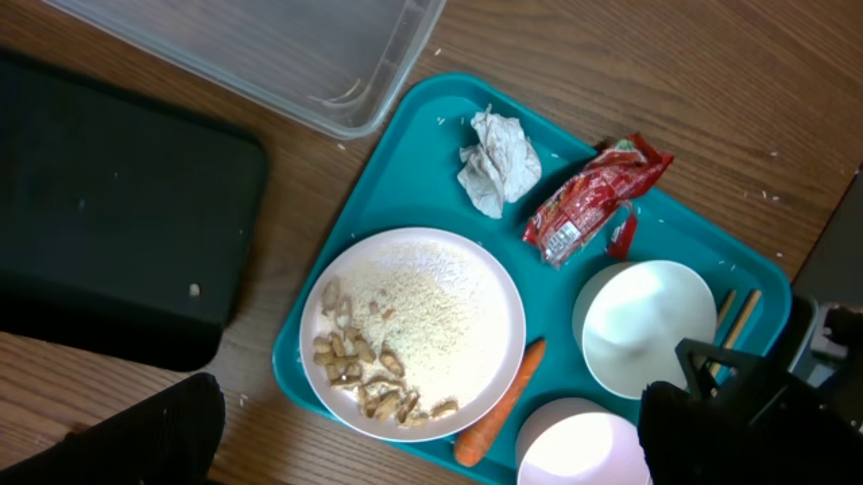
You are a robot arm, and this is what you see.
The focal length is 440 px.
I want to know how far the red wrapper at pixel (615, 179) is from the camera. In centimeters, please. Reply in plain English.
The camera is 35.4 cm from the red wrapper at pixel (615, 179).
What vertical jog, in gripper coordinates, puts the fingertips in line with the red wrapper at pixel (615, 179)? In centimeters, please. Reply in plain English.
The up/down offset of the red wrapper at pixel (615, 179) from the tool axis, in the gripper's own frame, is 3.7 cm down.
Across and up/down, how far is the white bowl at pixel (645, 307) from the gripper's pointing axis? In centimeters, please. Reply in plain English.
The in-plane displacement from the gripper axis to the white bowl at pixel (645, 307) amounts to 18.7 cm right and 14.8 cm down.
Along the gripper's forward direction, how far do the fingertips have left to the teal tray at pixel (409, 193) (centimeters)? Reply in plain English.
Approximately 26.9 cm.
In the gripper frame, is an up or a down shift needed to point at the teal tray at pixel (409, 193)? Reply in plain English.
To aim directly at the teal tray at pixel (409, 193), the end effector must shift, in its own frame, down.
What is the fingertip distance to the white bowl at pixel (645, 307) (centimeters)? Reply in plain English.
About 34.6 cm straight-line.
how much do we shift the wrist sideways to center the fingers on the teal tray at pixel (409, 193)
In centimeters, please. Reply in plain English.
Estimate: 1.9 cm left.
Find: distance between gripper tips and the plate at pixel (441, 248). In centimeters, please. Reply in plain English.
roughly 26.7 cm
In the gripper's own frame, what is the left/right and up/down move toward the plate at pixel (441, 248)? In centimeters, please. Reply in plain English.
The sideways and vertical offset from the gripper's axis to the plate at pixel (441, 248) is 0.7 cm right and 9.0 cm down.
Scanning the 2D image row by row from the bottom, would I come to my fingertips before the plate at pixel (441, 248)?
Yes.
